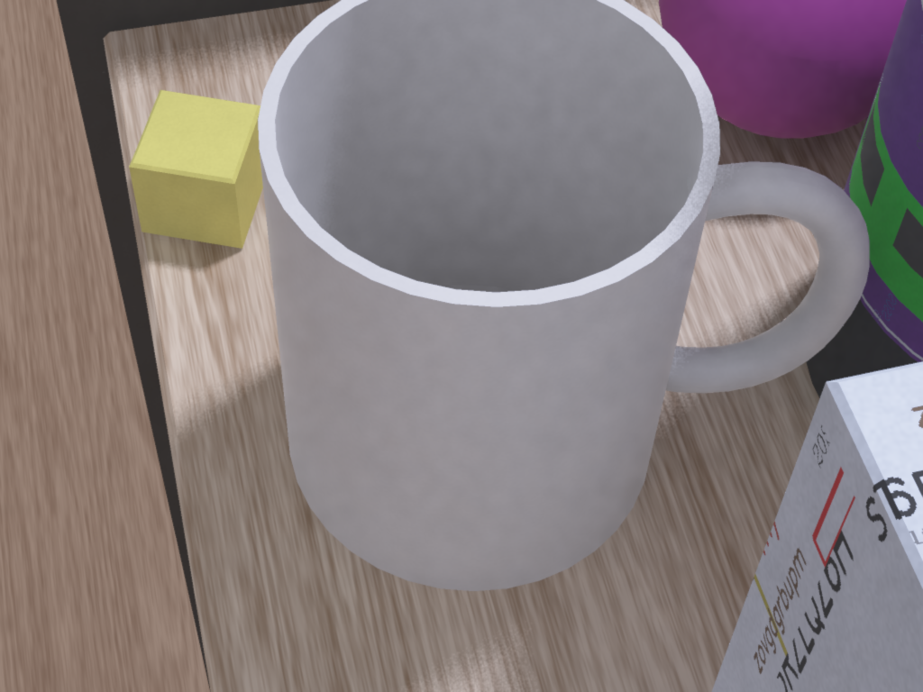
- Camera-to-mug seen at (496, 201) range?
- 375 mm
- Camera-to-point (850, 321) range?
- 363 mm
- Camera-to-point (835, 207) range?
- 315 mm
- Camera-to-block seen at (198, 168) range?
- 390 mm
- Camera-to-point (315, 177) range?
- 339 mm
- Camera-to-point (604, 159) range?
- 348 mm
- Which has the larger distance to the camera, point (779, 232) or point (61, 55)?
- Point (61, 55)
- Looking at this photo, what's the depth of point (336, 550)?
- 362 mm
